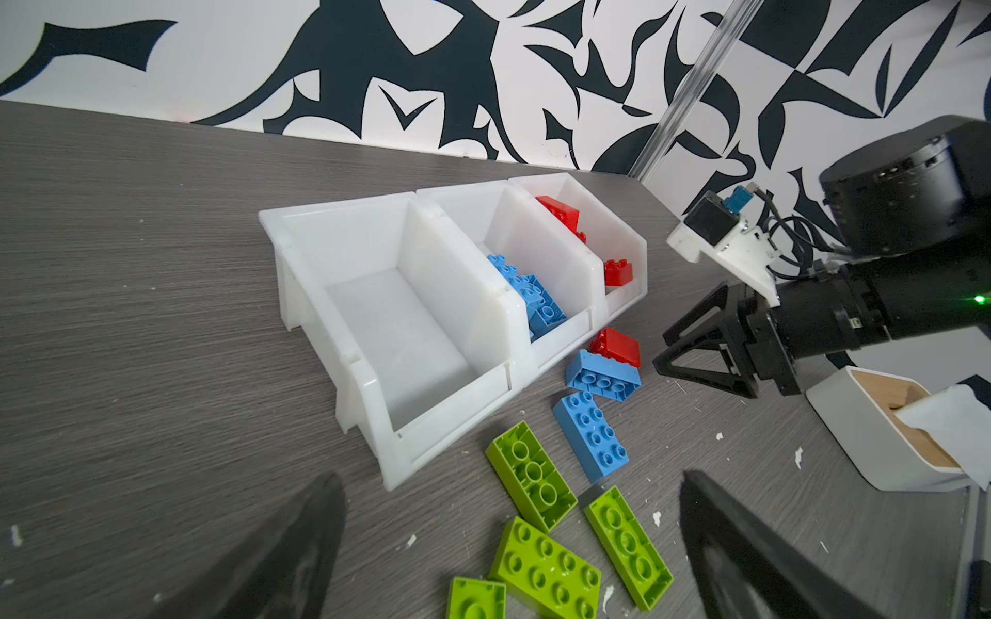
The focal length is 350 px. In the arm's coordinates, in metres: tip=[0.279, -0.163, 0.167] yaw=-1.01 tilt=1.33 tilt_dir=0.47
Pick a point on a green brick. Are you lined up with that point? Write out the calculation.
Green brick: pixel (542, 495)
Going straight down, the gripper lands at: (407, 609)
Error right in the image ≈ 0.080 m
Error up in the image ≈ 0.060 m
Image right, in the arm's axes = (cos(yaw), sin(yaw)) = (cos(-1.01), sin(-1.01)) = (0.532, -0.847)
Image up, in the arm's axes = (-sin(yaw), cos(yaw)) = (0.847, 0.532)
Move = error right * image right + error up * image up = 0.080 * (0.532, -0.847) + 0.060 * (0.847, 0.532) = (0.093, -0.036) m
Target = tip + move = (0.279, -0.163) + (0.093, -0.036) = (0.372, -0.199) m
Length of the move = sqrt(0.093^2 + (-0.036)^2) = 0.100 m
Lined up (within 0.02 m)? 0.100 >= 0.02, so no
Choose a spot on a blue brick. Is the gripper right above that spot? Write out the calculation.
Blue brick: pixel (600, 452)
Going straight down, the gripper lands at: (407, 609)
Error right in the image ≈ 0.133 m
Error up in the image ≈ 0.095 m
Image right, in the arm's axes = (cos(yaw), sin(yaw)) = (cos(-1.01), sin(-1.01)) = (0.532, -0.847)
Image up, in the arm's axes = (-sin(yaw), cos(yaw)) = (0.847, 0.532)
Move = error right * image right + error up * image up = 0.133 * (0.532, -0.847) + 0.095 * (0.847, 0.532) = (0.151, -0.062) m
Target = tip + move = (0.279, -0.163) + (0.151, -0.062) = (0.430, -0.225) m
Length of the move = sqrt(0.151^2 + (-0.062)^2) = 0.163 m
Lined up (within 0.02 m)? 0.163 >= 0.02, so no
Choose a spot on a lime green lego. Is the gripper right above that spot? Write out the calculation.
Lime green lego: pixel (552, 581)
Going straight down, the gripper lands at: (407, 609)
Error right in the image ≈ 0.080 m
Error up in the image ≈ 0.013 m
Image right, in the arm's axes = (cos(yaw), sin(yaw)) = (cos(-1.01), sin(-1.01)) = (0.532, -0.847)
Image up, in the arm's axes = (-sin(yaw), cos(yaw)) = (0.847, 0.532)
Move = error right * image right + error up * image up = 0.080 * (0.532, -0.847) + 0.013 * (0.847, 0.532) = (0.054, -0.061) m
Target = tip + move = (0.279, -0.163) + (0.054, -0.061) = (0.333, -0.224) m
Length of the move = sqrt(0.054^2 + (-0.061)^2) = 0.081 m
Lined up (within 0.02 m)? 0.081 >= 0.02, so no
